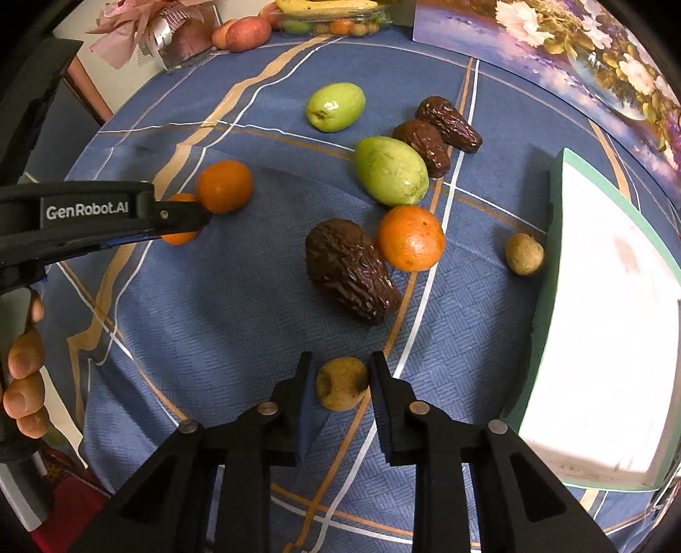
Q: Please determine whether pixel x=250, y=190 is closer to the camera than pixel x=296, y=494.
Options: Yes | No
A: No
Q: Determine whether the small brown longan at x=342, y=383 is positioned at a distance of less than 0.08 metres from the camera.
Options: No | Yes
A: No
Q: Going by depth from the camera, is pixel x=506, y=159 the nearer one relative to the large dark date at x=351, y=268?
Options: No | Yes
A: No
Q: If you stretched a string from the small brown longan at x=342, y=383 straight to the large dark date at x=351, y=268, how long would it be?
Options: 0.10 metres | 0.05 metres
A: 0.05 metres
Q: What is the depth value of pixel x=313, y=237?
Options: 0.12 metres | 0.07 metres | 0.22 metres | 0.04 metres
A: 0.12 metres
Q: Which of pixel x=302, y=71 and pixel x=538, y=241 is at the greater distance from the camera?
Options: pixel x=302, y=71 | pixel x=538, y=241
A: pixel x=302, y=71
